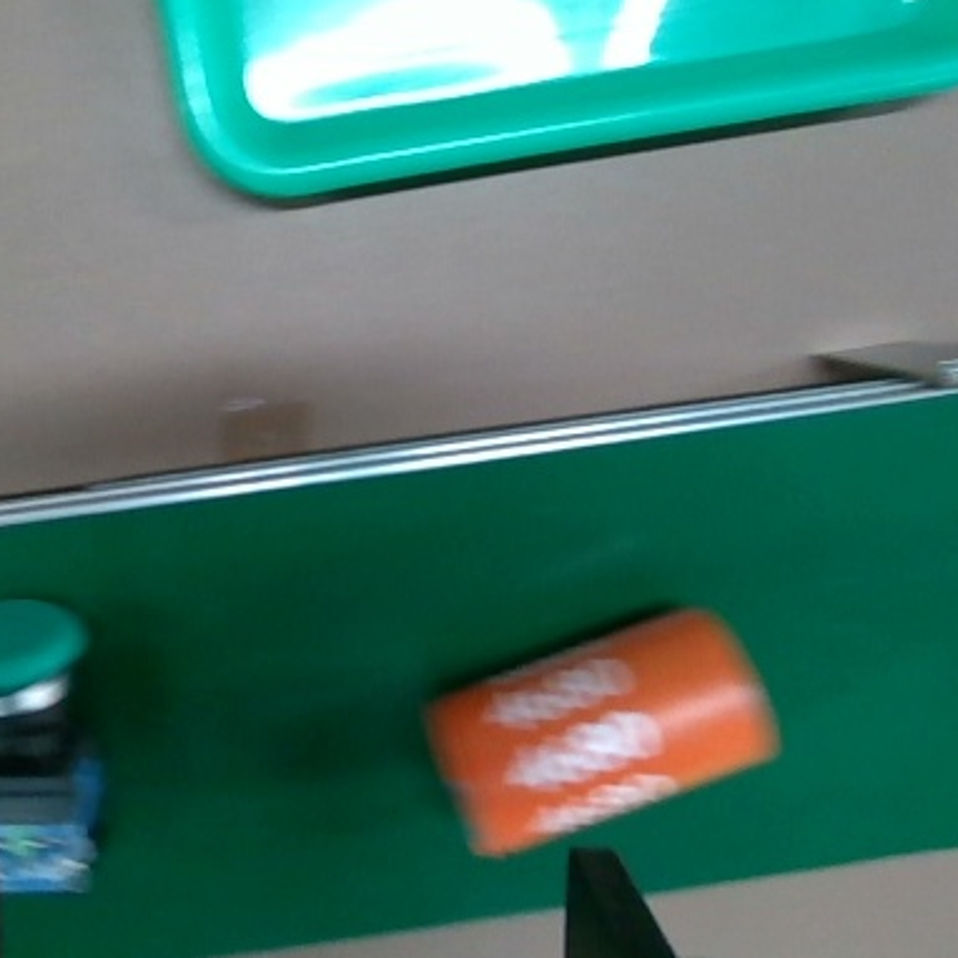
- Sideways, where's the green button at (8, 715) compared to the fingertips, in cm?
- left by 8.0 cm
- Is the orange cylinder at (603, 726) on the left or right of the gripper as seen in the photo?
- right
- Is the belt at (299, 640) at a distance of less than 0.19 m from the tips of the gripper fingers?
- yes
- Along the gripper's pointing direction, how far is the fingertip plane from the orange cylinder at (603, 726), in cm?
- 9.7 cm
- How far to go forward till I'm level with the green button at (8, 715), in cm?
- 9.4 cm
